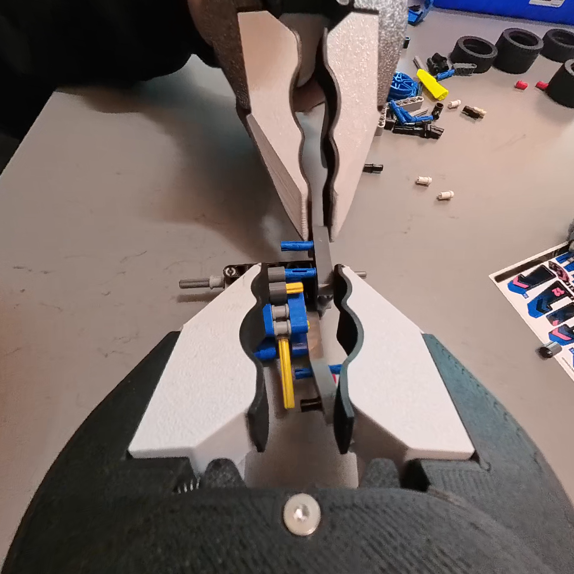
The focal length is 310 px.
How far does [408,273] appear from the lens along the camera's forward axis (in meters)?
0.196

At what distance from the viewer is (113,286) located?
0.181 meters

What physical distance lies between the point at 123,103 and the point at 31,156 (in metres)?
0.079

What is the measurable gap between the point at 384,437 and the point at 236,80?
0.153m

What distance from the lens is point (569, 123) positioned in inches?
11.27

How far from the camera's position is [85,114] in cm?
24.9

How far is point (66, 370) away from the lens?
158 millimetres

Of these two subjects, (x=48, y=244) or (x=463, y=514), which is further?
(x=48, y=244)

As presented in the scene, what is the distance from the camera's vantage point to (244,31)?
14.2 centimetres

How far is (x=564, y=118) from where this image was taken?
290 mm

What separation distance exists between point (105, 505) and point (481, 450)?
2.79 inches

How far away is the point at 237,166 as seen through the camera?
234 mm

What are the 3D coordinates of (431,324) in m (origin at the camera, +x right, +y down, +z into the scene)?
(0.086, 0.023, 0.179)

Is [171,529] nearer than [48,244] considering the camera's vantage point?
Yes

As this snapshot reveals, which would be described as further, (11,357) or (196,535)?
(11,357)

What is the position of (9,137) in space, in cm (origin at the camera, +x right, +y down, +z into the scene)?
(-20.8, -11.2, 25.1)

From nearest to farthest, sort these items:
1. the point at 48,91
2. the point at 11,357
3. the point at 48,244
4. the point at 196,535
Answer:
the point at 196,535 < the point at 11,357 < the point at 48,244 < the point at 48,91

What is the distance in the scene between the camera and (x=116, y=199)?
21.2cm

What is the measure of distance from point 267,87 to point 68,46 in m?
0.193

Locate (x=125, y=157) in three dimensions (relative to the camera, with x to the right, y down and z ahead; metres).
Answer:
(-0.113, -0.091, 0.230)

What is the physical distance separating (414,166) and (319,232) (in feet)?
0.459

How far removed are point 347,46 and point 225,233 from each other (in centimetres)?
11.7

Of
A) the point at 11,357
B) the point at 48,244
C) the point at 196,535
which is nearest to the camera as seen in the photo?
the point at 196,535
